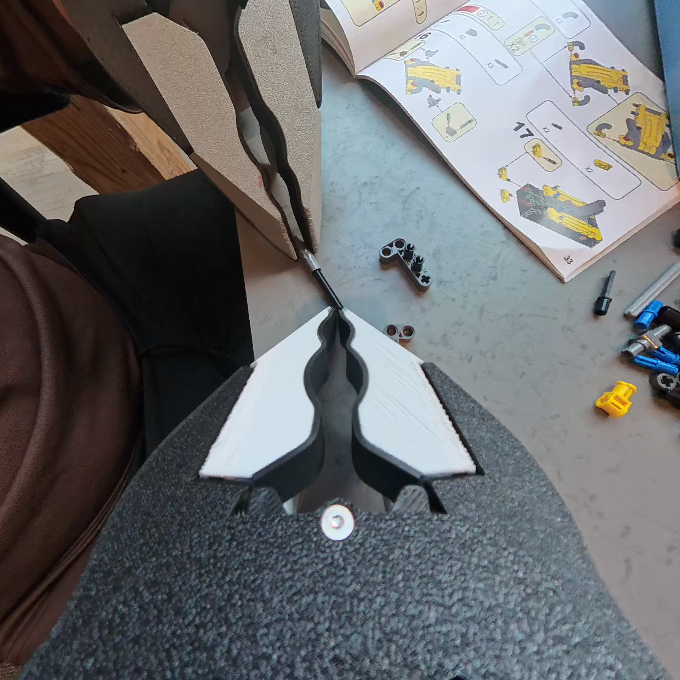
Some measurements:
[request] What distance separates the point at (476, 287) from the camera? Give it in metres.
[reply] It's 0.151 metres away.
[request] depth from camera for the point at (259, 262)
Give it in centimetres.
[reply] Roughly 16.6 centimetres from the viewpoint.
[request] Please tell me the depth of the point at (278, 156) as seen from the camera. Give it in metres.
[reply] It's roughly 0.139 metres from the lens.
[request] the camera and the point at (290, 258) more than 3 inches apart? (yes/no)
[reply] Yes.
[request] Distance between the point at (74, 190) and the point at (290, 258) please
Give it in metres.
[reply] 1.435 metres
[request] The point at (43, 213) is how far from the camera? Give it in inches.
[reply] Estimated at 42.0 inches.
